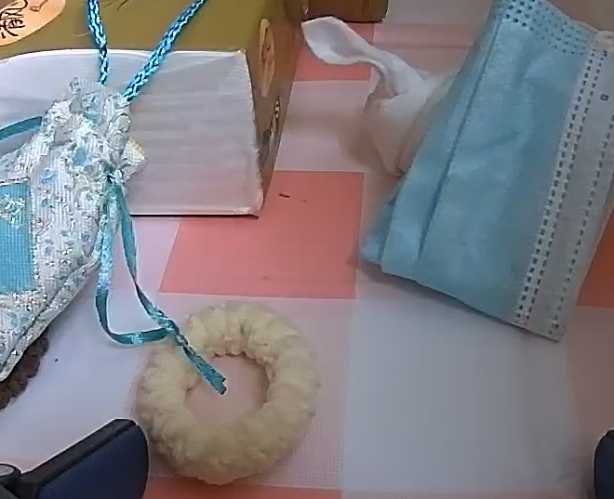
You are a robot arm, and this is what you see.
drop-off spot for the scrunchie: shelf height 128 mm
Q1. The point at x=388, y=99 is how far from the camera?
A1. It's about 0.204 m away.

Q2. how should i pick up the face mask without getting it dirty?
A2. hold it by the ear loops or the very edge, and avoid touching the middle.

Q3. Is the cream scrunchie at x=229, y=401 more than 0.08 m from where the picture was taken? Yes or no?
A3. Yes

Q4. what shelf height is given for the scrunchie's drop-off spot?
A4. the shelf height given is 128 mm.

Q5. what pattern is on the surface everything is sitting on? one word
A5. checked

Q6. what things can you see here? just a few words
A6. scrunchie, blue face mask, drawstring pouch, box, white tissue

